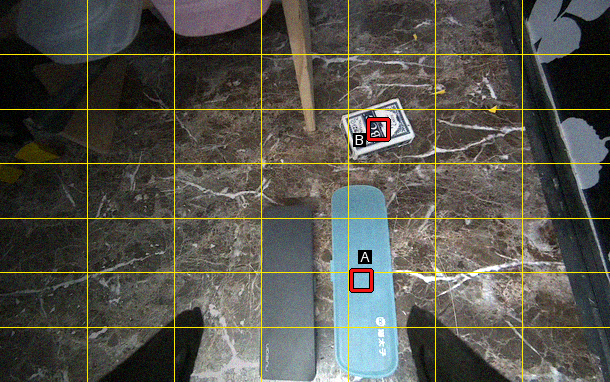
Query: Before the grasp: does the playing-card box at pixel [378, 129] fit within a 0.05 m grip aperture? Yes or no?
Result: No
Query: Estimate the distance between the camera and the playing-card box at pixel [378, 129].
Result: Estimated at 0.318 m.
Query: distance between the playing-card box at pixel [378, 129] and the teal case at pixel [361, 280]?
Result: Roughly 0.202 m in a straight line.
